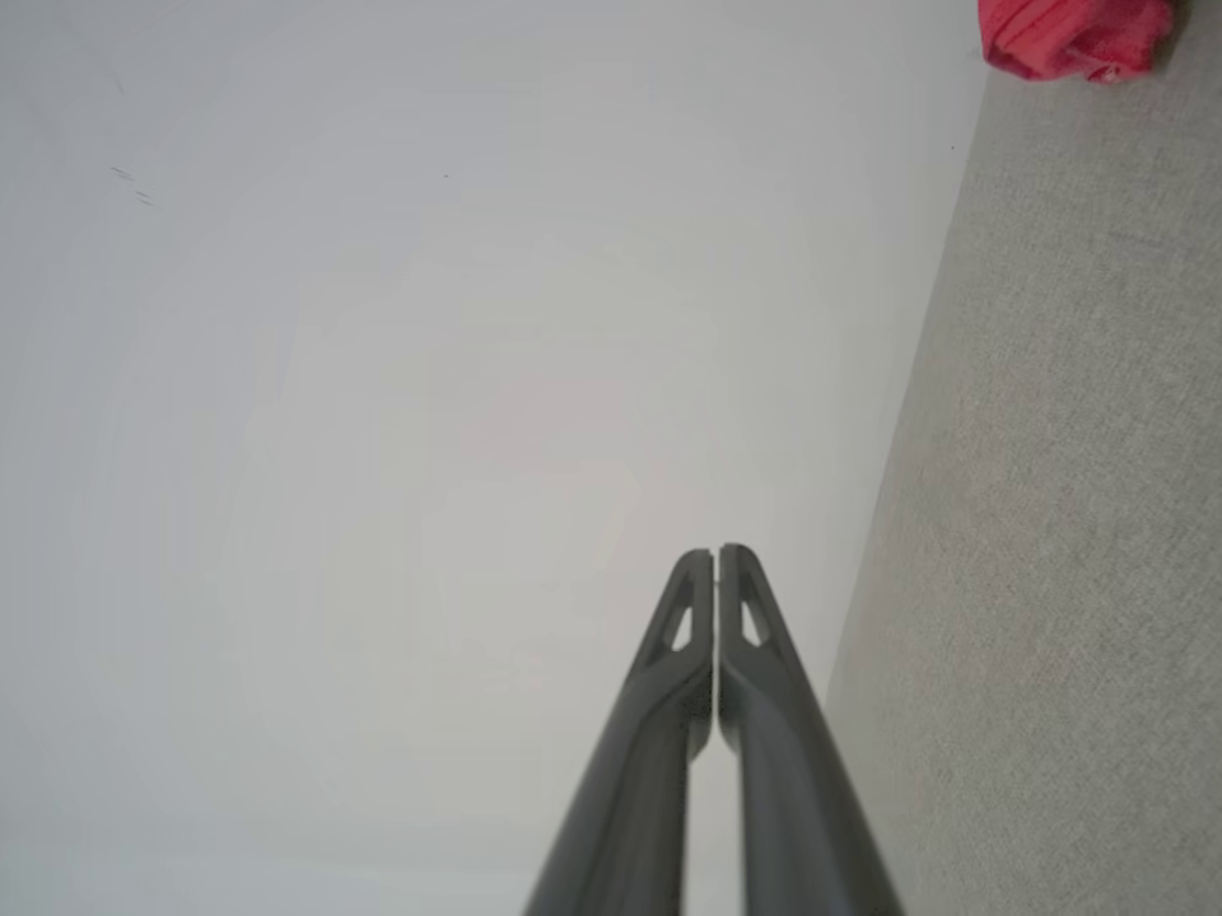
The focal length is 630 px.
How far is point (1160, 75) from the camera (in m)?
0.189
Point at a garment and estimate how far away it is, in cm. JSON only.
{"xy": [1074, 37], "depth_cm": 17.9}
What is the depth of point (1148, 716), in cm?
17.6
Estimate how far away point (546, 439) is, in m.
0.520
